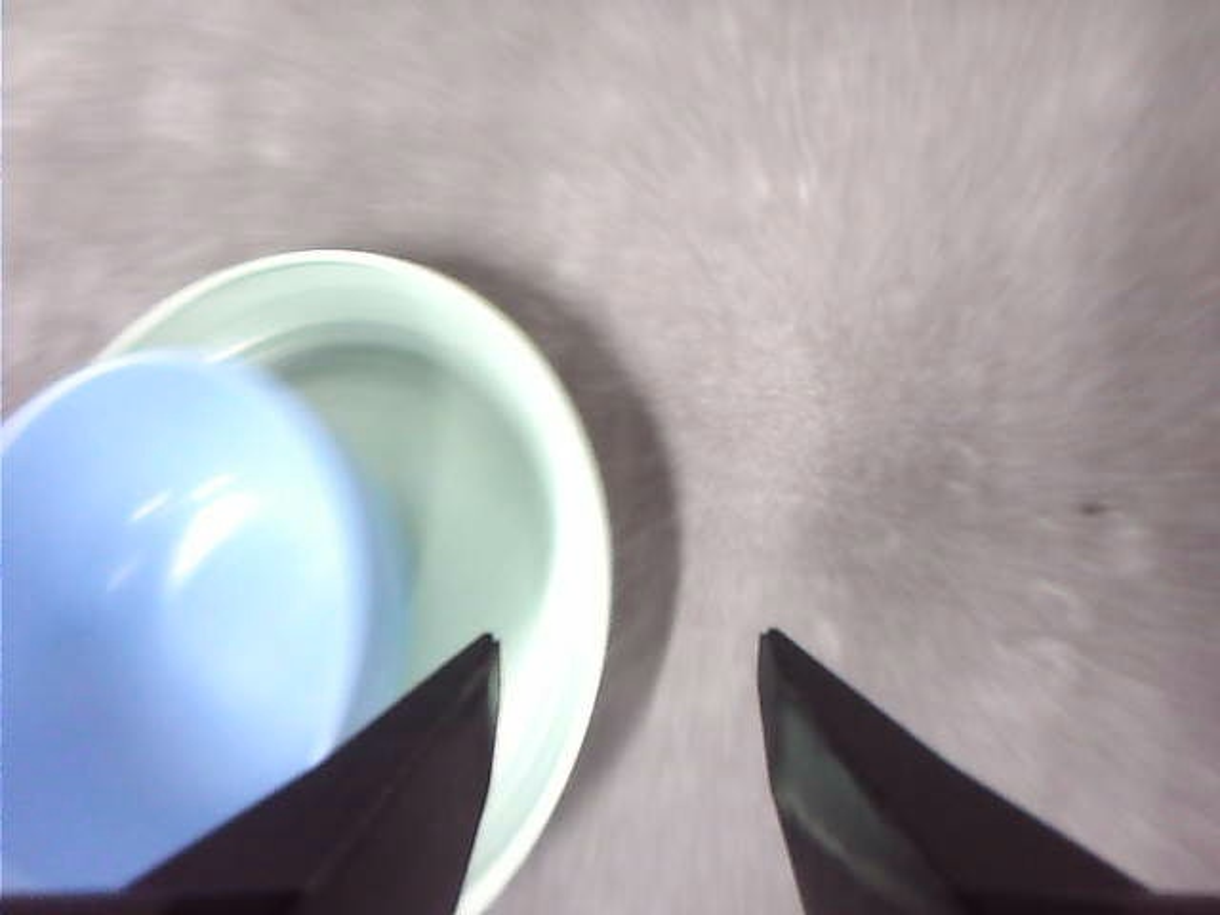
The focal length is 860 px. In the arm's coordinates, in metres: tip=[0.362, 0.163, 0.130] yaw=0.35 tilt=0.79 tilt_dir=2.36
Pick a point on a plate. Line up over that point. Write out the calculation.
Plate: at (544, 496)
Spot straight below the gripper: (783, 699)
Error right in the image ≈ -0.060 m
Error up in the image ≈ 0.053 m
Image right, in the arm's axes = (cos(yaw), sin(yaw)) = (cos(0.35), sin(0.35)) = (0.939, 0.343)
Image up, in the arm's axes = (-sin(yaw), cos(yaw)) = (-0.343, 0.939)
Move = error right × image right + error up × image up = -0.060 × (0.939, 0.343) + 0.053 × (-0.343, 0.939) = (-0.075, 0.029) m
Target = tip + move = (0.362, 0.163) + (-0.075, 0.029) = (0.287, 0.192) m
Distance to move = √((-0.075)² + 0.029²) = 0.080 m
Lined up already (within 0.02 m)? 0.080 ≥ 0.02, so no
